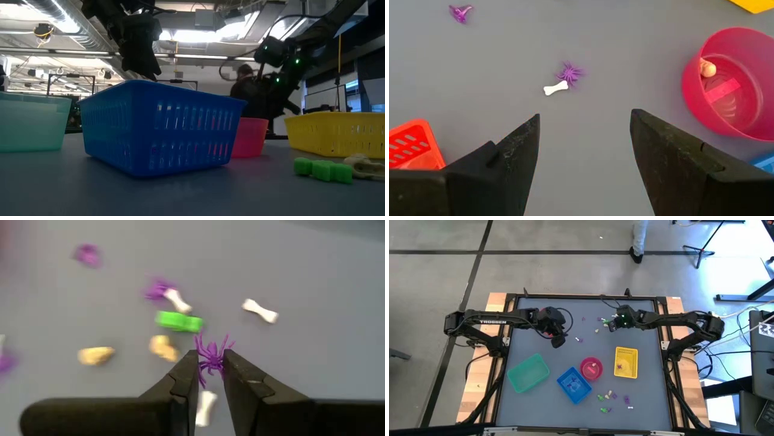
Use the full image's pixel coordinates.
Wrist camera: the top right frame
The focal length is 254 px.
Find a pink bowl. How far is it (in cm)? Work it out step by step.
Location: (745, 83)
Edge pixels: (742, 27), (742, 136)
Size in pixels = 136 − 27 = 109 px
Physical size ≈ 11.6 cm
Distance from the camera = focal length × physical size ÷ size in pixels = 254 × 11.6 ÷ 109 = 27.0 cm
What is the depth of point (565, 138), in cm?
25.0
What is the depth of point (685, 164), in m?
0.065
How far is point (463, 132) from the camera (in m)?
0.240
